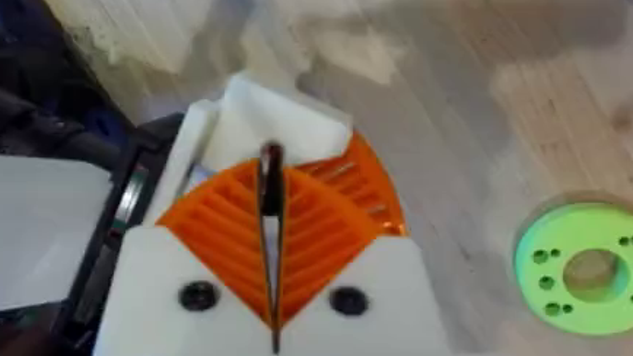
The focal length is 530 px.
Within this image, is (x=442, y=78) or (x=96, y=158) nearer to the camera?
(x=96, y=158)

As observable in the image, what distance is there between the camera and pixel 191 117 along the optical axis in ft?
0.648

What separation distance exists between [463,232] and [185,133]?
0.822 feet

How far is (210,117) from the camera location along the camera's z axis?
201 mm

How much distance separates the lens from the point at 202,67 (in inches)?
15.21

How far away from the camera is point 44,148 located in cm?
21.8

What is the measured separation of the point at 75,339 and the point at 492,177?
0.914 ft

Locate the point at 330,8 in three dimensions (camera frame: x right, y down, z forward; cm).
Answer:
(0.9, -11.6, 36.0)

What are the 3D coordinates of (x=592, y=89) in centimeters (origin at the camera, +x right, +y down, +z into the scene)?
(17.3, -5.6, 35.1)

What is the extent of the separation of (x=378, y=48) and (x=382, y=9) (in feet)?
0.085

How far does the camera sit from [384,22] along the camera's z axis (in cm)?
35.8

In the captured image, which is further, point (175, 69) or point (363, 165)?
point (175, 69)

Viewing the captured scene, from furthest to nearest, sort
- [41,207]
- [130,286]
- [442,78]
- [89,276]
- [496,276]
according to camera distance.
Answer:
[496,276]
[442,78]
[89,276]
[41,207]
[130,286]

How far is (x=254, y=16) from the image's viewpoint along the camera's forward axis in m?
0.370

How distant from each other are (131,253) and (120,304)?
20 mm

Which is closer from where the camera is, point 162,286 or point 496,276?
point 162,286

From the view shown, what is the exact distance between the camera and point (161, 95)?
1.305 feet

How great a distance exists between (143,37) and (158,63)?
0.88 inches

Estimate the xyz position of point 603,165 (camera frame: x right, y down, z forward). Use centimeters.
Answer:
(18.4, -0.9, 36.3)

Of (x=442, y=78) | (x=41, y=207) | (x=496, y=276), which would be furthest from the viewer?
(x=496, y=276)

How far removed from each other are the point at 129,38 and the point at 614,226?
356 mm

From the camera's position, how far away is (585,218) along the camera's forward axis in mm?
356

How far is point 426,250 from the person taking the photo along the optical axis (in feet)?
1.308
